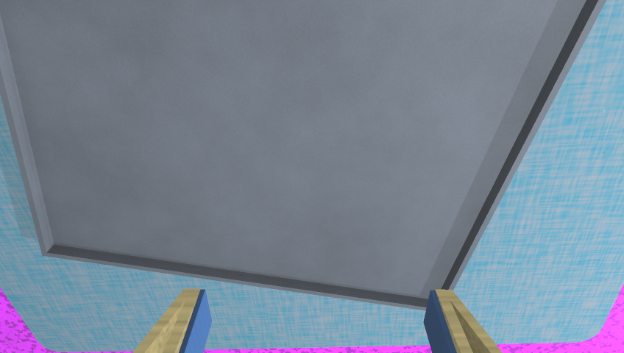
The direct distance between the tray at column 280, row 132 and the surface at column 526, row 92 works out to 0.122 m.
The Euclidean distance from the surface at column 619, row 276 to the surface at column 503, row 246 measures 0.084 m.
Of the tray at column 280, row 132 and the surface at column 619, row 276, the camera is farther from the surface at column 619, row 276.
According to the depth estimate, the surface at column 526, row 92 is 0.184 m from the camera.
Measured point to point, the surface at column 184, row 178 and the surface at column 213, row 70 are 0.066 m apart.
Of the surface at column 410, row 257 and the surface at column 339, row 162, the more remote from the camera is the surface at column 410, row 257.
